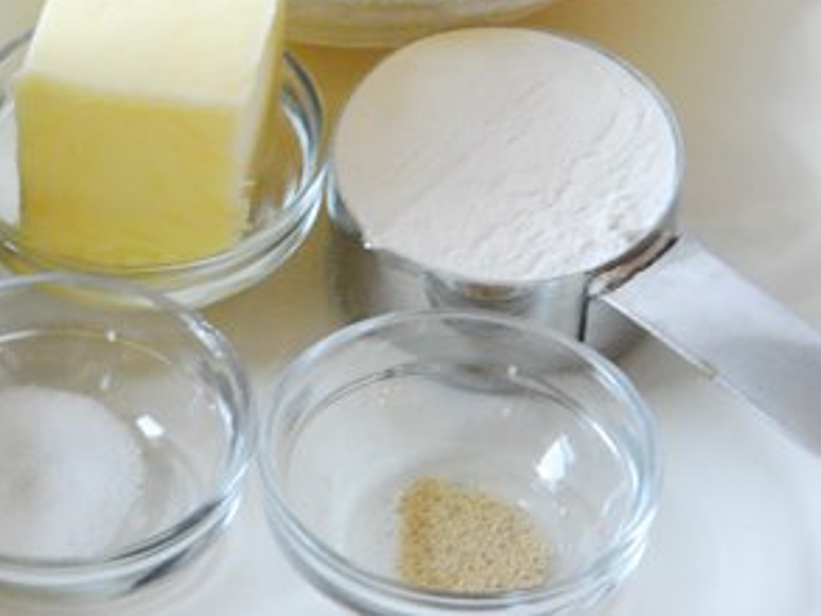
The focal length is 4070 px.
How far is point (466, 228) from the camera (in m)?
0.675
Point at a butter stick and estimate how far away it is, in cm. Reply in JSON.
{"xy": [147, 102], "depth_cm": 66.6}
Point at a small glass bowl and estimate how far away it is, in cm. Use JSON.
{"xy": [57, 435], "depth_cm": 66.9}
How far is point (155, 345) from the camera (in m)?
0.682
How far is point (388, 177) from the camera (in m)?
0.684
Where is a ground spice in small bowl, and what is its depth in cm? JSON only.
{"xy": [466, 541], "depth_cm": 65.3}
